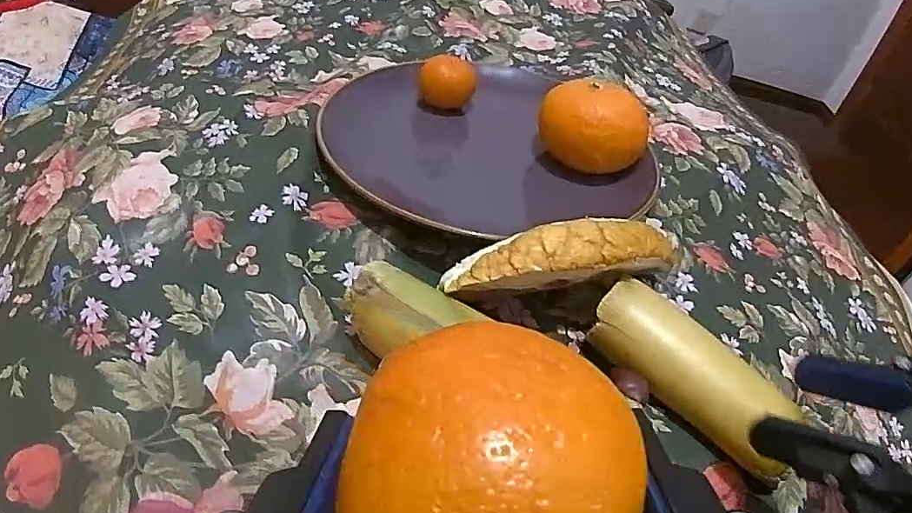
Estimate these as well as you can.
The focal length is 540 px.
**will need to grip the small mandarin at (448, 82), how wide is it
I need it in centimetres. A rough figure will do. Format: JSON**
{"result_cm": 4}

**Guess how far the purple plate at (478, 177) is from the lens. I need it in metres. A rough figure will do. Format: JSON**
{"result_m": 0.28}

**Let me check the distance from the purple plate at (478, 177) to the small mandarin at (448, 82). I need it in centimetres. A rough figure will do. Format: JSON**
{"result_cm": 8}

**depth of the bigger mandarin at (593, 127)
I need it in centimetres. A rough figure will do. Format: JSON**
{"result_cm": 27}

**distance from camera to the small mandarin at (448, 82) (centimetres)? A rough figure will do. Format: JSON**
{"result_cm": 31}

